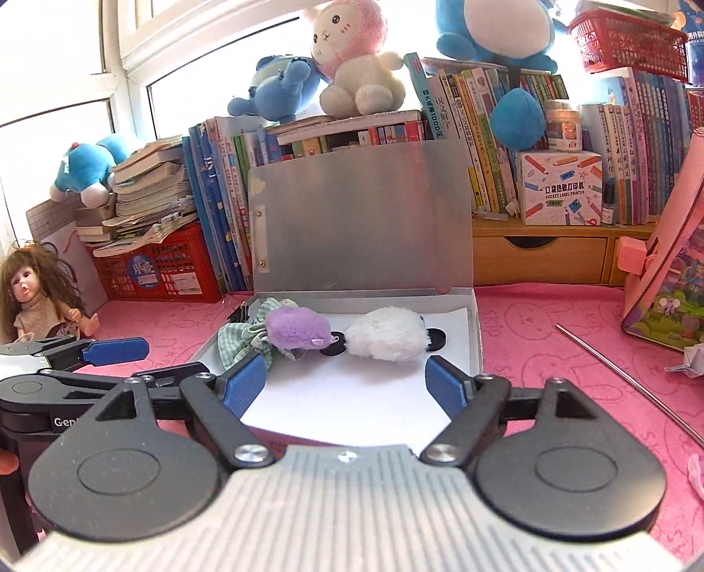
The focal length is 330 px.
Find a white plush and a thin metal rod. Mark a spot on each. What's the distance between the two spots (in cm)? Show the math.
White plush: at (390, 334), depth ≈ 31.1 cm
Thin metal rod: at (607, 362), depth ≈ 25.3 cm
Difference in the image plane ≈ 23.0 cm
Depth difference = 31.1 − 25.3 = 5.8 cm
Straight-line distance = √(difference in the image plane² + depth difference²) = √(23.0² + 5.8²) = 23.7 cm
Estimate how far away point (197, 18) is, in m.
0.485
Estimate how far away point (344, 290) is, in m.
0.450
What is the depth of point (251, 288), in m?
0.540
